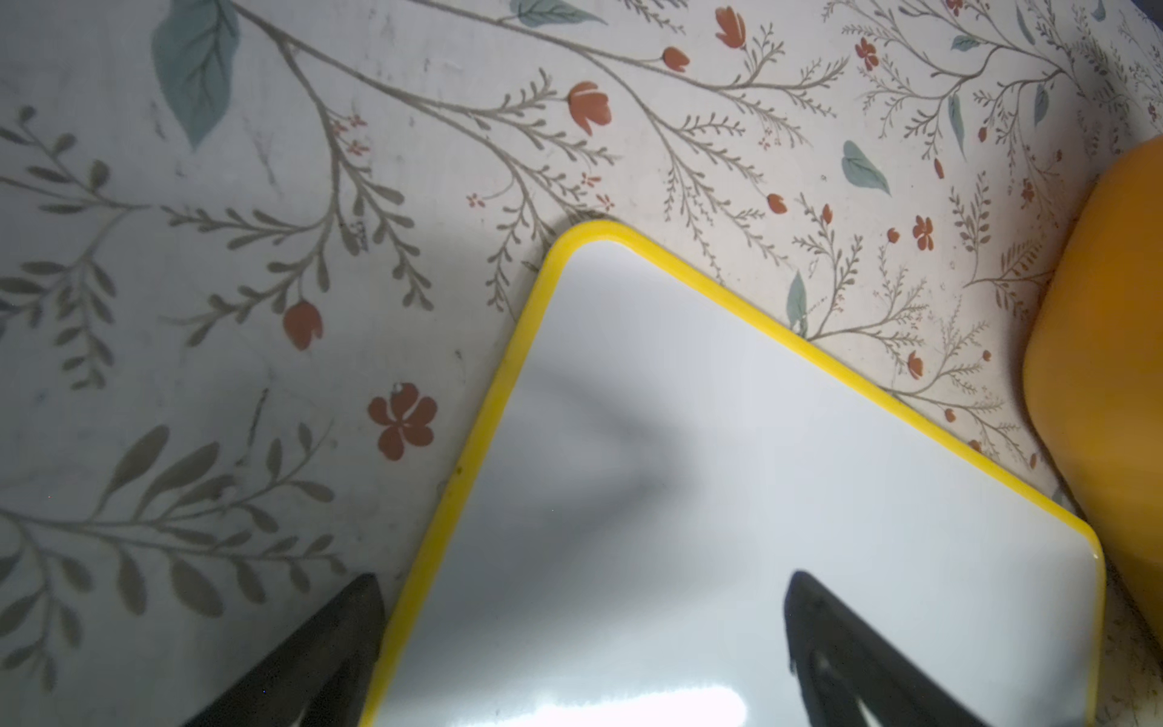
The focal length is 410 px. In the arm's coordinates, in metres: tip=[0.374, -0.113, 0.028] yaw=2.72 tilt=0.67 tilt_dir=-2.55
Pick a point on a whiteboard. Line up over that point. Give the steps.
Whiteboard: pixel (684, 460)
Spot straight below the gripper: (552, 562)
Offset right in the image ≈ 0.044 m
Offset up in the image ≈ 0.024 m
Image right, in the arm's axes = (cos(yaw), sin(yaw)) = (cos(2.72), sin(2.72)) = (-0.912, 0.409)
Image up, in the arm's axes = (-sin(yaw), cos(yaw)) = (-0.409, -0.912)
Move = offset right × image right + offset up × image up = 0.044 × (-0.912, 0.409) + 0.024 × (-0.409, -0.912) = (-0.050, -0.004) m
Target = tip + move = (0.374, -0.113) + (-0.050, -0.004) = (0.324, -0.117) m
Length of the move = √((-0.050)² + (-0.004)²) = 0.050 m
Lined up before moving (within 0.02 m)? 0.050 ≥ 0.02, so no
